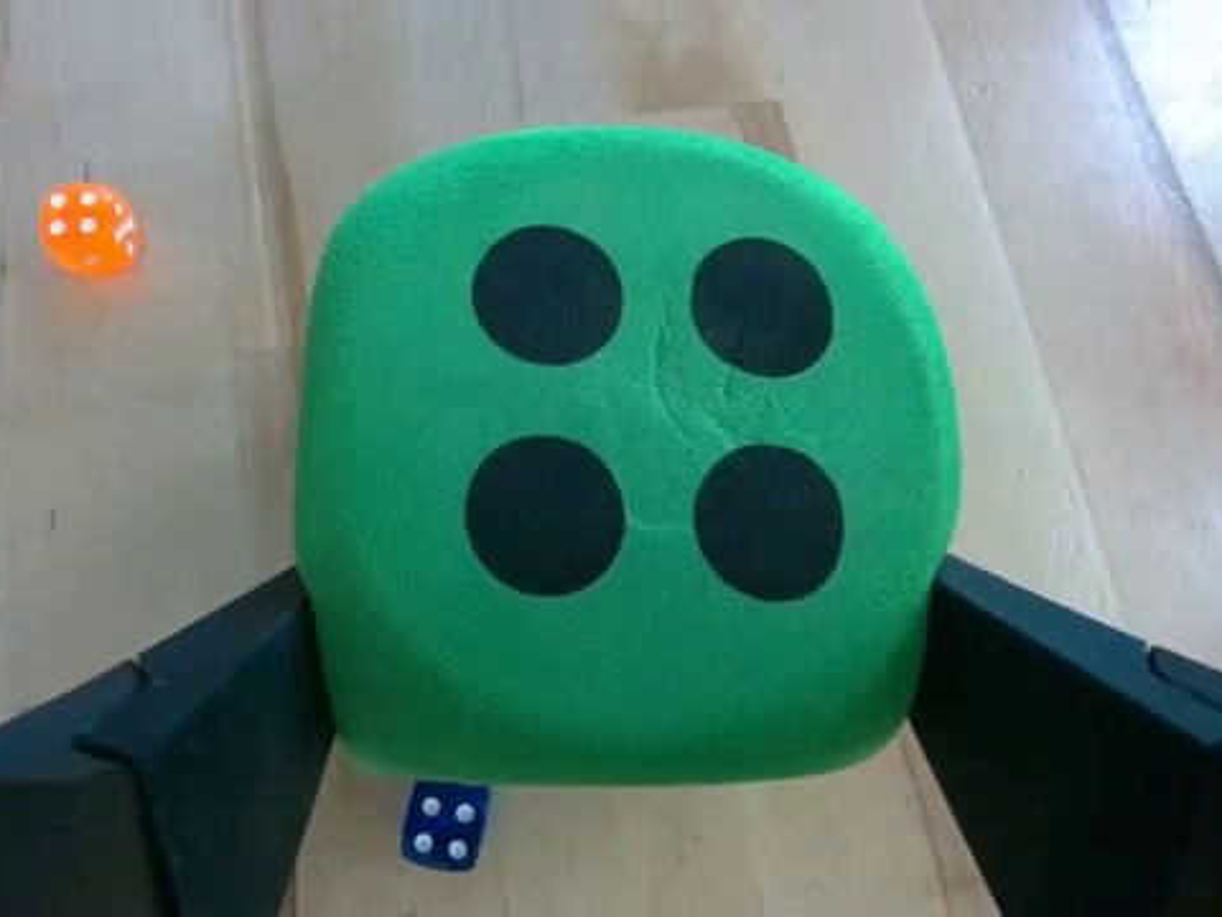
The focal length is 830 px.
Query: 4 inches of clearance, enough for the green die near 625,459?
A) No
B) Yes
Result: B)
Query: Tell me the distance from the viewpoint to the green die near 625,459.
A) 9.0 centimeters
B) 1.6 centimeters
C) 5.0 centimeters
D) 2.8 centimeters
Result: A)
